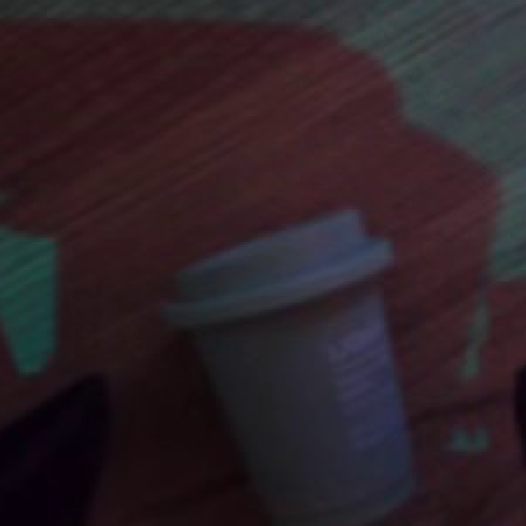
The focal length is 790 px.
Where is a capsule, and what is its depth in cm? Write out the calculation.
Pixel: (307, 379)
Endpoints: (257, 238), (393, 510)
Apparent size = √((393 - 257)² + (510 - 238)²) = 304 px
Real size ≈ 4.4 cm
Distance = focal length · real size / apparent size = 790 · 4.4 / 304 = 11.4 cm
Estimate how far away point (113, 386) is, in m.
0.136
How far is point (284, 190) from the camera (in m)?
0.145
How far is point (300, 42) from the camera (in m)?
0.150
